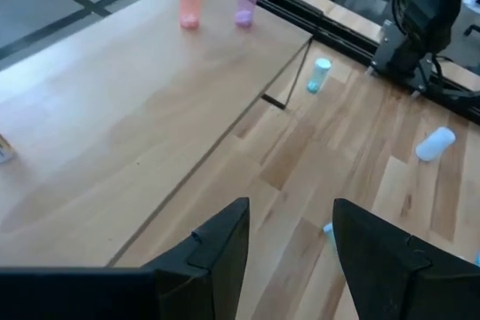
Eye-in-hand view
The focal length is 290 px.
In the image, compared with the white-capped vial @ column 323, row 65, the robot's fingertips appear lower.
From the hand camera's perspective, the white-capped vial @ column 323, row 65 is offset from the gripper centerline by 4.4 centimeters up.
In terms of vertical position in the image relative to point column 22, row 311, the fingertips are further up.
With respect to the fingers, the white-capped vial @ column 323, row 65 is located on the right.
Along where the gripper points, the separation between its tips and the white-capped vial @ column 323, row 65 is 43.1 centimeters.
